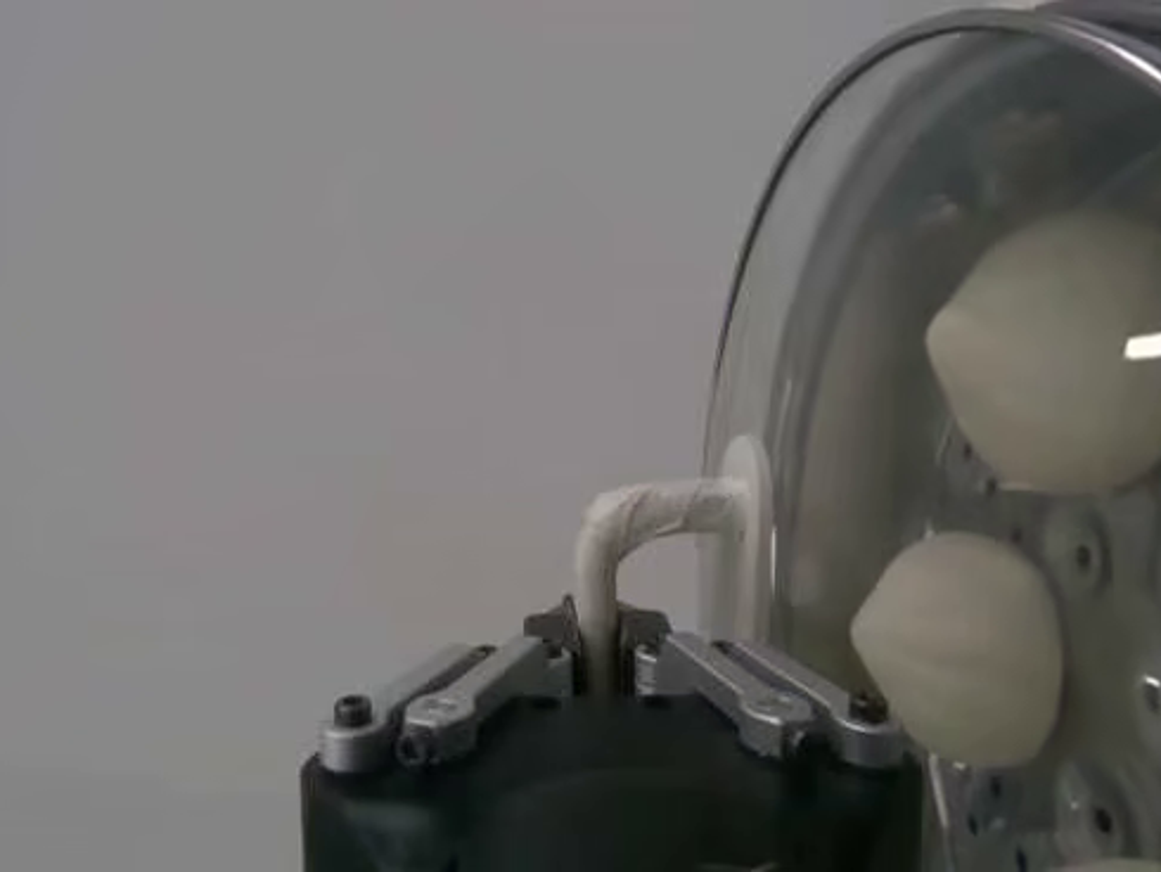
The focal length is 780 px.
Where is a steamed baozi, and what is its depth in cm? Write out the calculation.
Location: (1067, 347)
Opposite edges: (1021, 229), (1144, 474)
Size in pixels = √((1144 - 1021)² + (474 - 229)²) = 274 px
Physical size ≈ 7.1 cm
Distance = focal length × physical size / size in pixels = 780 × 7.1 / 274 = 20.2 cm
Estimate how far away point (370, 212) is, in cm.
53.2
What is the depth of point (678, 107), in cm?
53.8
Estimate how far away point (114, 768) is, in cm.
50.8
